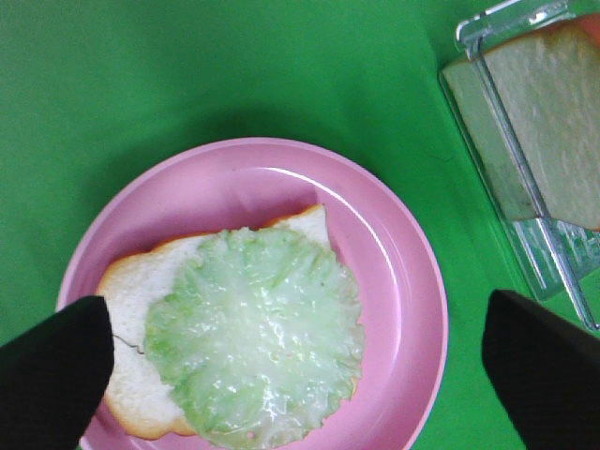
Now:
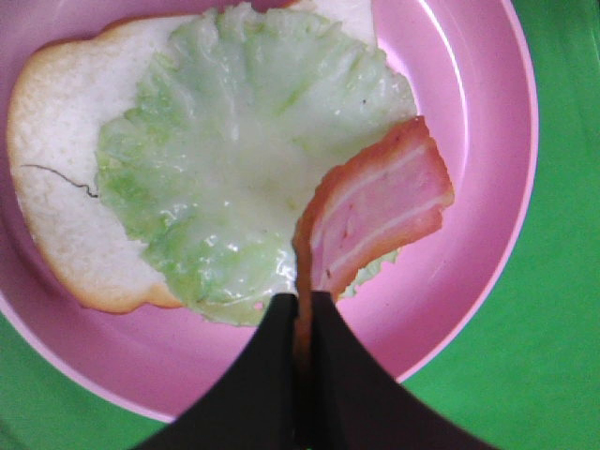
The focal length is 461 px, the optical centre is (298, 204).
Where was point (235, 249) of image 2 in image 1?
[234, 391]
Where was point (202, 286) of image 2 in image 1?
[209, 419]
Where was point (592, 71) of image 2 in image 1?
[495, 251]
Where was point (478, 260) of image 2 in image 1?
[417, 396]
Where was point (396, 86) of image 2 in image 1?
[343, 274]
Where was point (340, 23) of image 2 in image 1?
[305, 235]
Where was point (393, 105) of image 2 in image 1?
[342, 286]
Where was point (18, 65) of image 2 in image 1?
[103, 270]
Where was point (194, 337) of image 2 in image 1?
out of view
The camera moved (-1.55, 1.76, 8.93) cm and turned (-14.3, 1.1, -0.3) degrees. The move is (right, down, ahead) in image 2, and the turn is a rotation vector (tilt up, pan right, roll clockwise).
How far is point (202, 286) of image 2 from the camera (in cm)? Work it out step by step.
Same point in image 1: (209, 419)
Lens distortion: small
Without the rotation = (209, 419) rotated by (14.3, -1.1, 0.3) degrees = (206, 291)
Parallax in y = 291 - 286 = 5 px, too small to triangulate
Depth by eye: about 17.1 cm
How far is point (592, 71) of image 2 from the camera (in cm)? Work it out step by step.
Same point in image 1: (495, 251)
Lens distortion: small
Without the rotation = (495, 251) rotated by (14.3, -1.1, 0.3) degrees = (486, 136)
Parallax in x = 486 - 592 = -106 px
Pixels from centre = 486 - 298 = 188 px
Depth = (focal length * move right - pixels from centre * move ahead) / parallax = (461 * (-1.55) - 188 * 8.93) / (-106) = (-714.55 - 1678.84) / (-106) = -2393.39 / (-106) = 22.6 cm
